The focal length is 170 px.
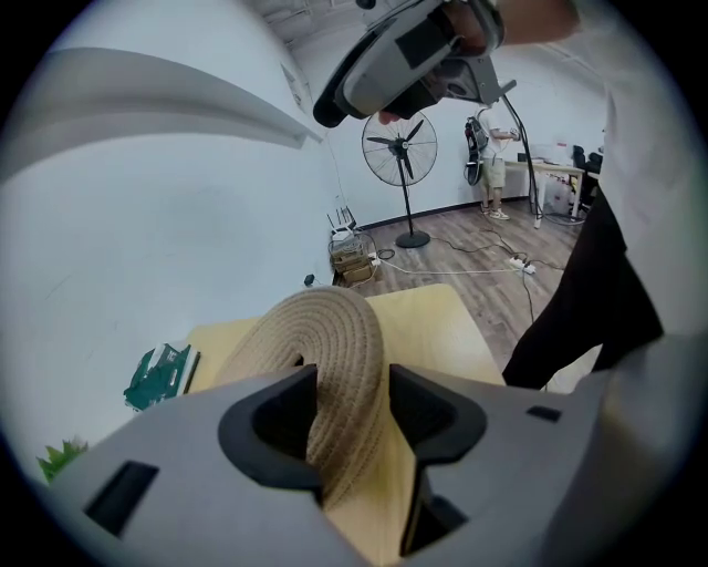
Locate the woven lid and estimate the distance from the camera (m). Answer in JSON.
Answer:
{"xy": [322, 332], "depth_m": 0.135}

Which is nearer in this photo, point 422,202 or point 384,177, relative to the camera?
point 384,177

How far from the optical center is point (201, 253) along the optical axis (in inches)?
16.67

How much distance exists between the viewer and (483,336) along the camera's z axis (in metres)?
0.86

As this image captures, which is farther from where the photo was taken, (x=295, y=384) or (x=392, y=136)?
(x=392, y=136)

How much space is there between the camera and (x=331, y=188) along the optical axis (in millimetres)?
2107

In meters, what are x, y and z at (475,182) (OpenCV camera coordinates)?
(1.910, -1.593, 2.045)

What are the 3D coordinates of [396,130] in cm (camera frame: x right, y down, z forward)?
(41.6, -148.5, 125.3)

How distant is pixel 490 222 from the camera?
6.105ft

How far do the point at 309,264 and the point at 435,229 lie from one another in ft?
5.89

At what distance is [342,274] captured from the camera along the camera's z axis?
5.578 feet

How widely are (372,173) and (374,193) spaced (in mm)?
299

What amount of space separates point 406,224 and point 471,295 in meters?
1.73

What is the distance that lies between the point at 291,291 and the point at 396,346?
820 mm

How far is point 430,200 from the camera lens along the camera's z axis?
240.0 cm

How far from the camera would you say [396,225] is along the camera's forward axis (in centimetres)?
256.9

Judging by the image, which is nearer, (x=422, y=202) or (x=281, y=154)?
(x=281, y=154)

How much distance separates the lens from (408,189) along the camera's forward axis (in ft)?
7.65
